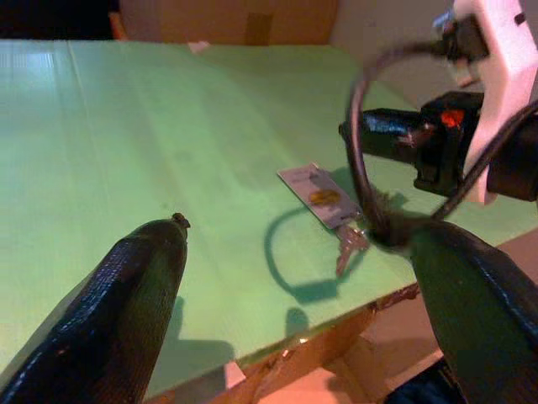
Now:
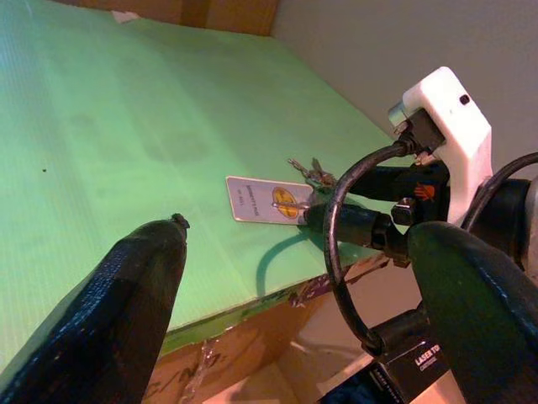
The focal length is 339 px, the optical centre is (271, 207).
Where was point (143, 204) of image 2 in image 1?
[242, 230]
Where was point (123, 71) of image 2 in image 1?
[206, 102]
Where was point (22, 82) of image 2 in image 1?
[132, 125]
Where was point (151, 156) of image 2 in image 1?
[242, 184]
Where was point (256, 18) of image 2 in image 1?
[315, 28]
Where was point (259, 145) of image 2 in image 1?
[332, 163]
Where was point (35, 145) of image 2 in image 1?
[153, 183]
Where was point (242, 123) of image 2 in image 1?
[314, 142]
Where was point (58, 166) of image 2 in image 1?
[172, 200]
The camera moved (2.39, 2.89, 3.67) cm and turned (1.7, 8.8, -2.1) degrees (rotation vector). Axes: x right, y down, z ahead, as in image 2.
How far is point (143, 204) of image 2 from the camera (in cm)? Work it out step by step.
Same point in image 1: (242, 230)
Lens distortion: small
Corrected for the turn = (242, 230) rotated by (-1.7, -8.8, 2.1) degrees = (187, 239)
Shift in x = 187 - 143 = 44 px
Pixels from centre = 187 - 271 = -84 px
Depth = (focal length · move right - pixels from centre · move ahead) / shift = (339 · 2.39 - (-84) · 3.67) / 44 = (810.21 - (-308.28)) / 44 = 1118.49 / 44 = 25.4 cm
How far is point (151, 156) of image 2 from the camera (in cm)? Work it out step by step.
Same point in image 1: (242, 184)
Lens distortion: small
Corrected for the turn = (242, 184) rotated by (-1.7, -8.8, 2.1) degrees = (189, 192)
Shift in x = 189 - 151 = 38 px
Pixels from centre = 189 - 271 = -82 px
Depth = (focal length · move right - pixels from centre · move ahead) / shift = (339 · 2.39 - (-82) · 3.67) / 38 = (810.21 - (-300.94)) / 38 = 1111.15 / 38 = 29.2 cm
